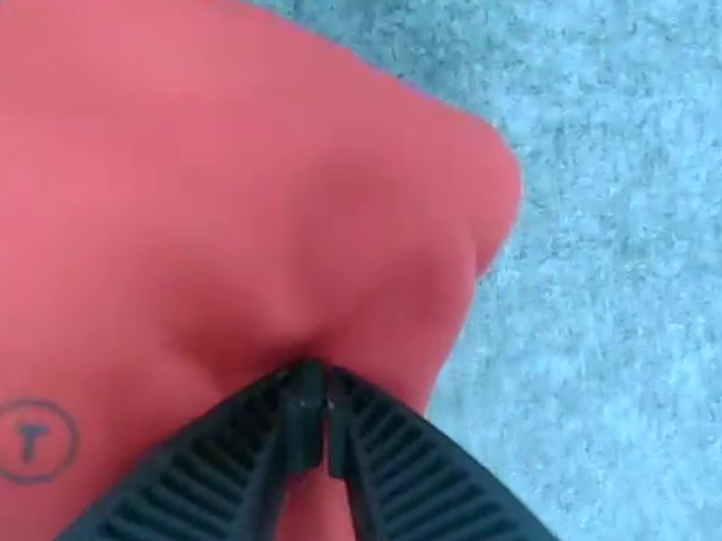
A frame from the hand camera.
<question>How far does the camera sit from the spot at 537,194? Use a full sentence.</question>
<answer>The estimated depth of the spot at 537,194 from the camera is 21.0 centimeters.</answer>
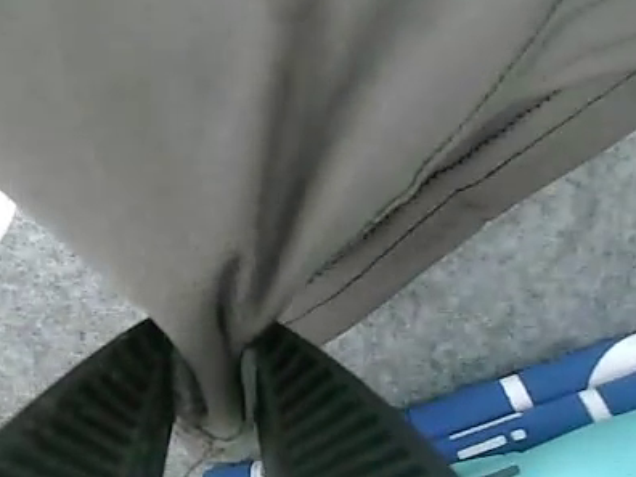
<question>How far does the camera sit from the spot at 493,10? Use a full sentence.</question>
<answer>The estimated depth of the spot at 493,10 from the camera is 14.0 centimeters.</answer>
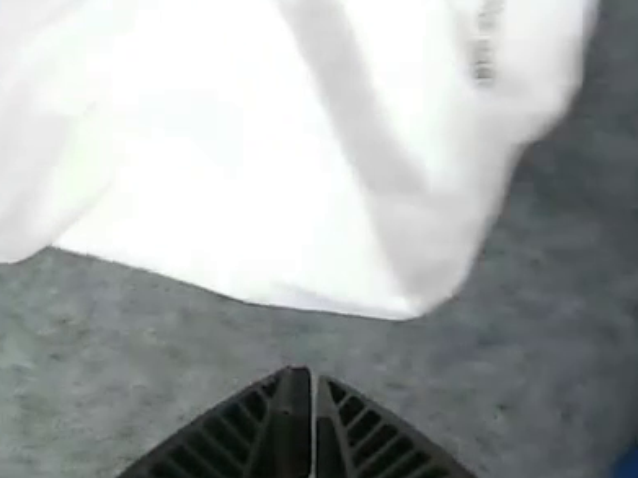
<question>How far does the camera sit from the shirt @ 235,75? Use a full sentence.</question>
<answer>The estimated depth of the shirt @ 235,75 from the camera is 18.3 centimeters.</answer>
